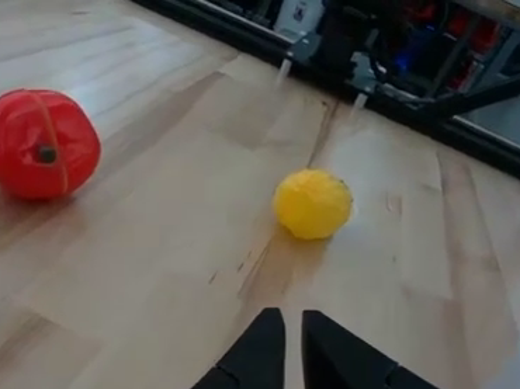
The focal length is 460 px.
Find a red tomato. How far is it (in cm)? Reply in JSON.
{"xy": [38, 139], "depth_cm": 22.2}
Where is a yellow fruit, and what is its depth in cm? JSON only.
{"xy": [312, 197], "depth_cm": 28.6}
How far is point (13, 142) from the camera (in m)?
0.22
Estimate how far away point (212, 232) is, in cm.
28.6
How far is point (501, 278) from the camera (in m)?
0.37
